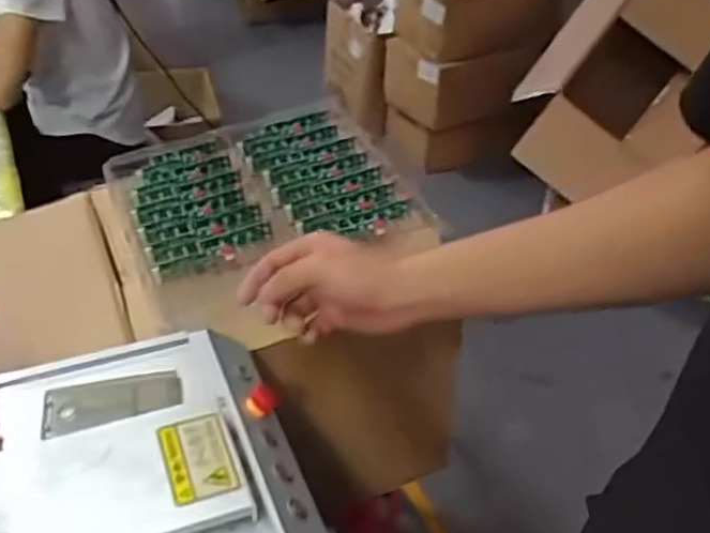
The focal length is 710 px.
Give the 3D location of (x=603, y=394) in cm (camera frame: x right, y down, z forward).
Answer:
(61.4, 32.2, 175.5)

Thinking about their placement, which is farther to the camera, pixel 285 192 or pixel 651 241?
pixel 285 192

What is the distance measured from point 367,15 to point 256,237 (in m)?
2.06

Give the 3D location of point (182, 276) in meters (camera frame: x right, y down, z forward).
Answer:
(-0.212, 0.015, 0.869)

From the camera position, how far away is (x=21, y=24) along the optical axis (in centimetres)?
137.7

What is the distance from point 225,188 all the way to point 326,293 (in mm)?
489

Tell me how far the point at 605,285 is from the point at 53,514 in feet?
1.41

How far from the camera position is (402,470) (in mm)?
1071

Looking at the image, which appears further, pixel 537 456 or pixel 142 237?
pixel 537 456

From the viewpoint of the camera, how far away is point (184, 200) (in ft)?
3.19

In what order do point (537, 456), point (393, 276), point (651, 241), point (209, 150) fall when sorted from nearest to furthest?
point (651, 241)
point (393, 276)
point (209, 150)
point (537, 456)

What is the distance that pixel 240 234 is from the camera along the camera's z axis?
90.8cm

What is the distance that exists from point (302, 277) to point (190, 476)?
0.18 m

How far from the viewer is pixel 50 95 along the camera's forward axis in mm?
1663

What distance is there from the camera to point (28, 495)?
510 millimetres

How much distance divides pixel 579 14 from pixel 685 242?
172.7 centimetres

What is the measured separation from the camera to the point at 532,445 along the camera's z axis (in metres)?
1.73

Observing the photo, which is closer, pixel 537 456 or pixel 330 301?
pixel 330 301

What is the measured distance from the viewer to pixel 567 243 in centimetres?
49.5

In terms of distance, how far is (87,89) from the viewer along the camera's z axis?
1676 millimetres

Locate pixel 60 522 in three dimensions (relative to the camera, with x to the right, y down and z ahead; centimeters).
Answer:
(-21.8, 18.9, 49.4)

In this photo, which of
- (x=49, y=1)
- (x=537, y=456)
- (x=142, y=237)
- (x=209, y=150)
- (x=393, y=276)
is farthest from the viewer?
(x=537, y=456)

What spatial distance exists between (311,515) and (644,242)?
329mm
